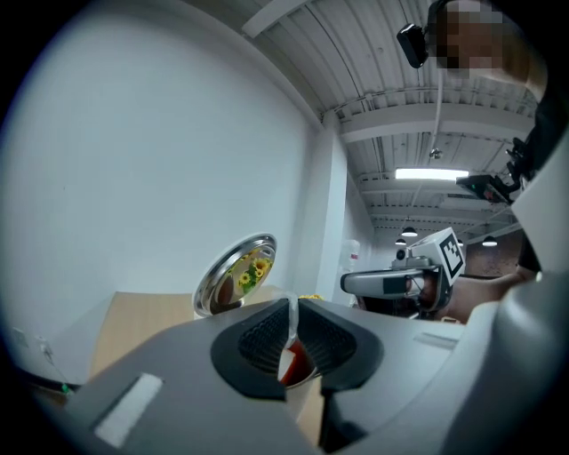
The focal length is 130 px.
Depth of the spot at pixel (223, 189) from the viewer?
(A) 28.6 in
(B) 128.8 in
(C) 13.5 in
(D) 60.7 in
(A) 28.6 in
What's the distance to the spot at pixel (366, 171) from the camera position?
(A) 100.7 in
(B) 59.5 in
(A) 100.7 in
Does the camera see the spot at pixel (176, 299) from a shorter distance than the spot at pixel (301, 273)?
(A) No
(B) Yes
(B) Yes
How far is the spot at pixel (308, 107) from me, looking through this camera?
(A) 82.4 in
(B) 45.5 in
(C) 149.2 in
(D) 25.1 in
(B) 45.5 in
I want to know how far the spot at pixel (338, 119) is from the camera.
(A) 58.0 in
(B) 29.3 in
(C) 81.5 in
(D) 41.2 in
(A) 58.0 in
